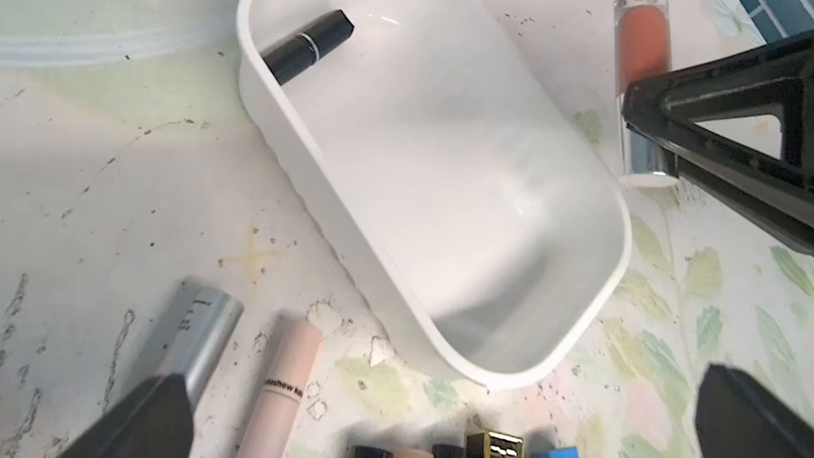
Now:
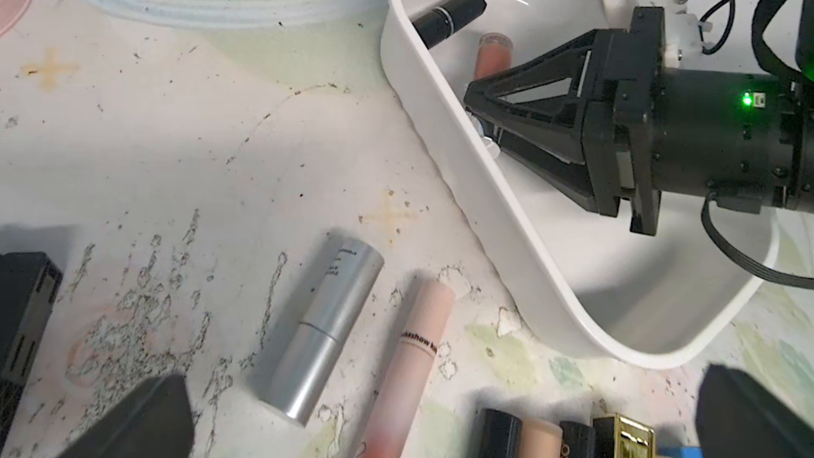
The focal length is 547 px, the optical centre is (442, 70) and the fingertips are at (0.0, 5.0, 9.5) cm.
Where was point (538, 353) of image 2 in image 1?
[412, 378]
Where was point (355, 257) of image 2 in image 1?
[210, 307]
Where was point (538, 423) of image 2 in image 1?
[408, 452]
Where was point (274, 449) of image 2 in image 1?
out of view
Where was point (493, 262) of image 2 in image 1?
[362, 293]
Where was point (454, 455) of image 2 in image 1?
out of view
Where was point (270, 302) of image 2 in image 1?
[114, 366]
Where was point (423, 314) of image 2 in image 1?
[286, 357]
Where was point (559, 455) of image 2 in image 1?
out of view
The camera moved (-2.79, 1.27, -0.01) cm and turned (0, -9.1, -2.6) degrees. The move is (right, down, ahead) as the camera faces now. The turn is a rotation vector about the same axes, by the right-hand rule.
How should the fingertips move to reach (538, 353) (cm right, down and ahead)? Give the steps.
In image 1: (412, 378)
Lens distortion: small
With the camera's turn undone = (412, 378) rotated by (0, 9.1, 2.6) degrees = (485, 379)
Disparity in x = 485 - 538 = -53 px
Pixels from centre = 485 - 442 = 43 px
Depth = (focal length * move right - pixels from centre * move ahead) / disparity = (547 * (-2.79) - 43 * (-0.01)) / (-53) = (-1526.13 - (-0.43)) / (-53) = -1525.7 / (-53) = 28.8 cm
Right of the camera ≈ 5.1 cm
Down from the camera ≈ 13.9 cm
Offset = (right, down, depth) - fingertips = (5.1, 13.9, 28.8) - (0.0, 5.0, 9.5) = (5.1, 8.9, 19.3) cm
If I closed now, would that point be between the fingertips? no
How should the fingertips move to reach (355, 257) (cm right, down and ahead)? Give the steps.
In image 1: (210, 307)
Lens distortion: small
With the camera's turn undone = (210, 307) rotated by (0, 9.1, 2.6) degrees = (297, 286)
Disparity in x = 297 - 355 = -58 px
Pixels from centre = 297 - 442 = -145 px
Depth = (focal length * move right - pixels from centre * move ahead) / disparity = (547 * (-2.79) - (-145) * (-0.01)) / (-58) = (-1526.13 - 1.45) / (-58) = -1527.58 / (-58) = 26.3 cm
Right of the camera ≈ -4.1 cm
Down from the camera ≈ 8.4 cm
Offset = (right, down, depth) - fingertips = (-4.1, 8.4, 26.3) - (0.0, 5.0, 9.5) = (-4.1, 3.4, 16.8) cm
If I closed now, would that point be between the fingertips? no
